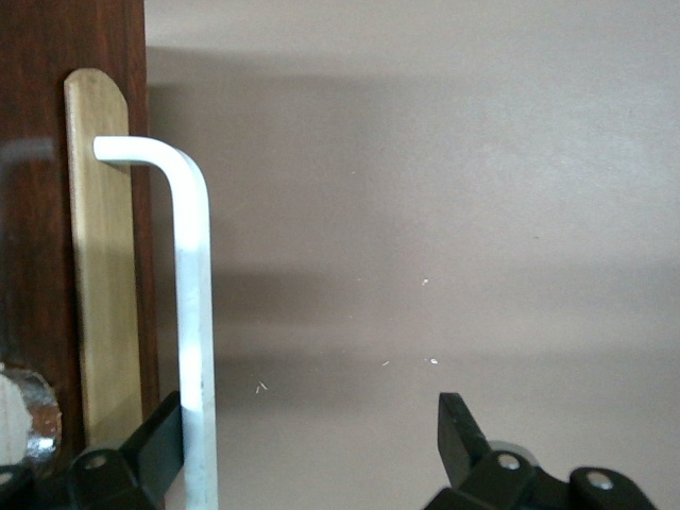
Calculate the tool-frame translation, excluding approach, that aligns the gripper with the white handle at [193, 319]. left by 3.7 cm; up by 4.6 cm
